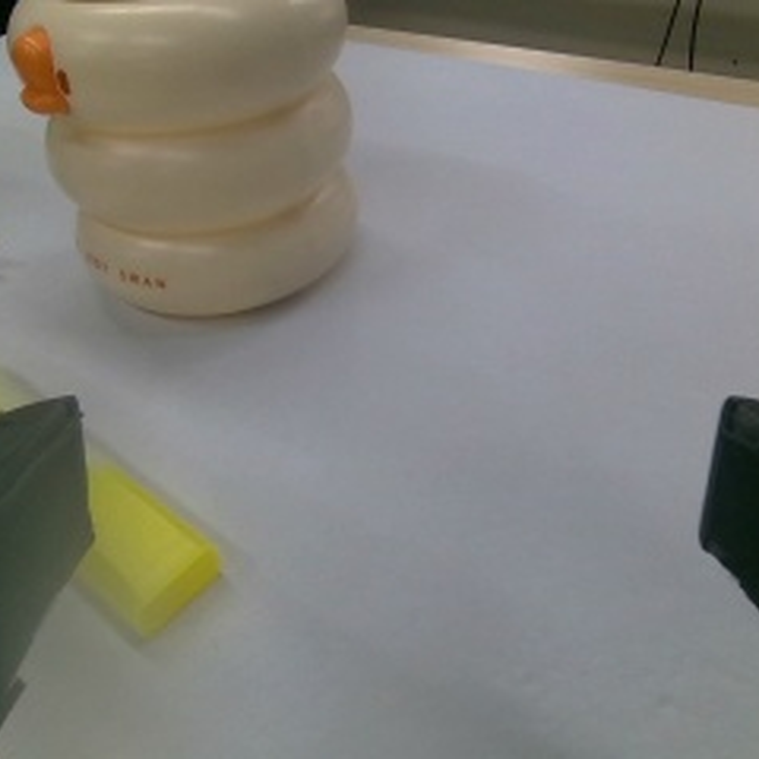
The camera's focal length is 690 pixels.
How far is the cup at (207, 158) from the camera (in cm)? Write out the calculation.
Actual size: about 9.0 cm
Edges: (49, 158), (343, 158)
Size in the image = 343 - 49 = 294 px
Distance = focal length * actual size / size in the image = 690 * 9.0 / 294 = 21.1 cm
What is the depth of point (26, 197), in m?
0.320
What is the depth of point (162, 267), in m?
0.216
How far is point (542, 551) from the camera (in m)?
0.159
